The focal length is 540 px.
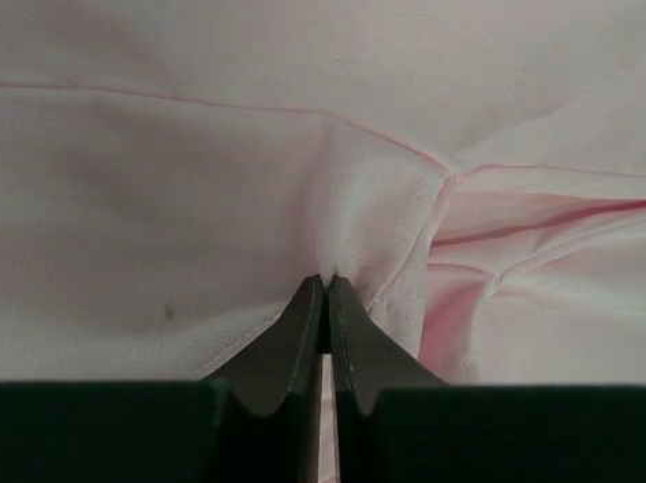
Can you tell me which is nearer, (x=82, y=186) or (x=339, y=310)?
(x=339, y=310)

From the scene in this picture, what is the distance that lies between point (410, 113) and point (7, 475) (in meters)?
0.15

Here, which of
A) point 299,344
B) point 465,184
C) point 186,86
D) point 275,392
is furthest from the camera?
point 465,184

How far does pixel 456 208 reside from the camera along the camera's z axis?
168 mm

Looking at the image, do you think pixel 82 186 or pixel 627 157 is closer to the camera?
pixel 82 186

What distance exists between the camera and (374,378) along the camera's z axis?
3.13 inches

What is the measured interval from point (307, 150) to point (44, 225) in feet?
0.25

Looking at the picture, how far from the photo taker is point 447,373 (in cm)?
17.6

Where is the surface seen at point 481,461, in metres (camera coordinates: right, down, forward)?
(0.009, 0.012, 0.030)

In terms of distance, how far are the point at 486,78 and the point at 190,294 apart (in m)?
0.11

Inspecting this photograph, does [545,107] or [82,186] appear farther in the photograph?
[545,107]

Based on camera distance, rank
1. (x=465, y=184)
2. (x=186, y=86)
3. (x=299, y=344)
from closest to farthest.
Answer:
(x=299, y=344)
(x=186, y=86)
(x=465, y=184)

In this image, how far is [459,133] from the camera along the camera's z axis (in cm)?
16.4

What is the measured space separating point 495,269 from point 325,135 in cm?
6.9

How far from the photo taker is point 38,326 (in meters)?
0.15

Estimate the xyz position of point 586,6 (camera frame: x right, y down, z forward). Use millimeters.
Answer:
(84, -75, 166)

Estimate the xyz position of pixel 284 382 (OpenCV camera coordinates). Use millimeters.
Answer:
(-6, 20, 78)

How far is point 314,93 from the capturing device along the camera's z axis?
153mm

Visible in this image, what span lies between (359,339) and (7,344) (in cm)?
10.5

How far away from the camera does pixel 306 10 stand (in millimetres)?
148

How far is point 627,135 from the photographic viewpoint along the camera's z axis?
0.18m

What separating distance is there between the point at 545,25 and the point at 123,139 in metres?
0.13

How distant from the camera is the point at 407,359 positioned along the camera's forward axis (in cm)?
8.8
